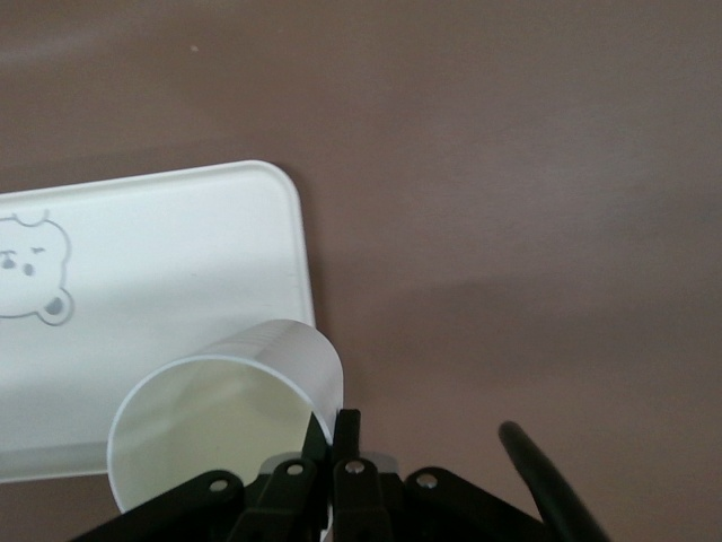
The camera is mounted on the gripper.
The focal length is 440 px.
Quick check: how far is the spot at (703, 23) from the spot at (188, 295), in cm? Roughly is fine.
41

At what distance from the camera does the spot at (90, 466) appear, in cm? Roughly is fine.
34

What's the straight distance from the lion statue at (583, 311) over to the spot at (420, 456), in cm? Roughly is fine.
no lion statue in view

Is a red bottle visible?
nope

